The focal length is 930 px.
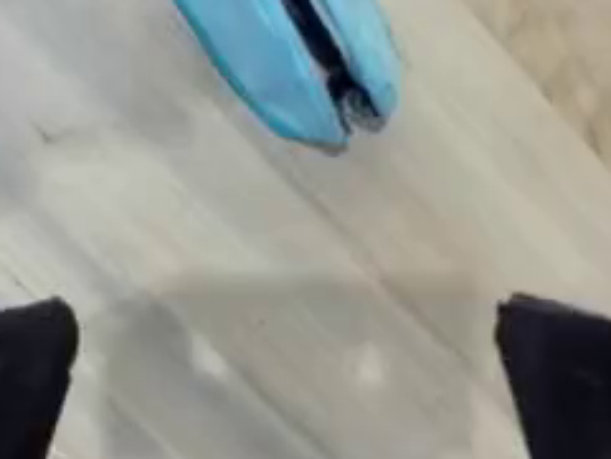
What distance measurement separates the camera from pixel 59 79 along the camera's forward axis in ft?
1.565

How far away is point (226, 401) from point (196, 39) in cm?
19.2

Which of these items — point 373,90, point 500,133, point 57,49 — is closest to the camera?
point 373,90

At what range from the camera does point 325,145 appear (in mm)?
464

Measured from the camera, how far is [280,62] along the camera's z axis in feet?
1.426

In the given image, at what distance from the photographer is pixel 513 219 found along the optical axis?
0.513 metres

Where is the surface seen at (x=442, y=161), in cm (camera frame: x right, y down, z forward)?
(7.4, -3.7, 50.7)

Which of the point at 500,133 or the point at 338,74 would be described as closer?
the point at 338,74

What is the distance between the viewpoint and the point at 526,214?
51.4 cm

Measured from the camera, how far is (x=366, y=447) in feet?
1.647

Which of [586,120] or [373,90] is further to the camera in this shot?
[586,120]

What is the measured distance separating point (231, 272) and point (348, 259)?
63 mm

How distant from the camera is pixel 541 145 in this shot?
51.5cm

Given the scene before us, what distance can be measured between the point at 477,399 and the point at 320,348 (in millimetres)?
92

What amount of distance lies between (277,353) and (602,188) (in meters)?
0.202

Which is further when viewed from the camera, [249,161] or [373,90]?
[249,161]

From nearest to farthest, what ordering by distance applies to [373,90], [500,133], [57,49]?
[373,90]
[57,49]
[500,133]

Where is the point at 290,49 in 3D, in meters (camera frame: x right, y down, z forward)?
(-0.007, -0.082, 0.424)

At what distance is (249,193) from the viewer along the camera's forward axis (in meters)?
0.492

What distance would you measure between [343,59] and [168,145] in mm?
113

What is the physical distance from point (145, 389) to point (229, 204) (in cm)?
10.7

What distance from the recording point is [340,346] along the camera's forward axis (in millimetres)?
500

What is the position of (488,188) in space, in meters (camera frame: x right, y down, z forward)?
(0.099, -0.022, 0.510)
